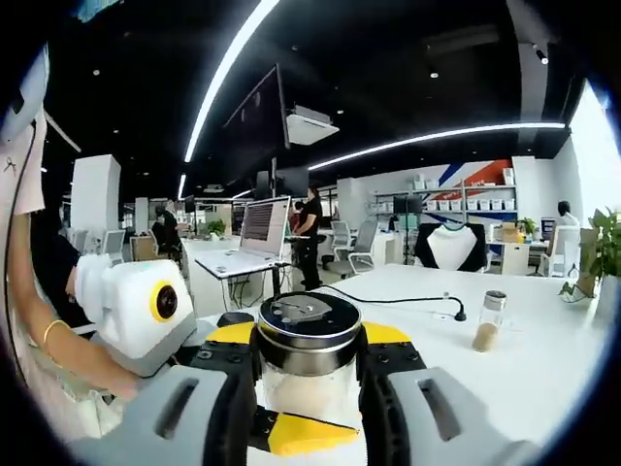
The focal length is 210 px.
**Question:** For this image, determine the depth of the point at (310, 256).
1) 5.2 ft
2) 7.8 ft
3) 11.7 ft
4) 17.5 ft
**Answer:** 2

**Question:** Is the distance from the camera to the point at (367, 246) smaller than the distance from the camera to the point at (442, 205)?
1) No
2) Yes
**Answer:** 2

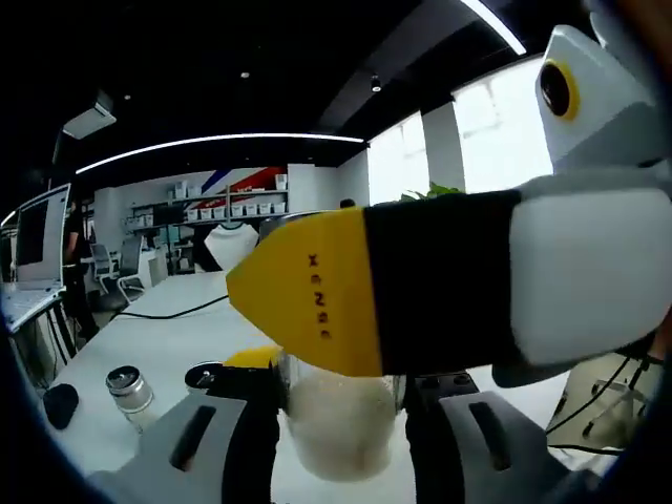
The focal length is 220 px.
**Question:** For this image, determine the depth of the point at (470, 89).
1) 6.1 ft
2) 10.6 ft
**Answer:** 1

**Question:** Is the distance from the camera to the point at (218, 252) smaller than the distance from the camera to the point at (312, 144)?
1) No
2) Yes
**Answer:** 2

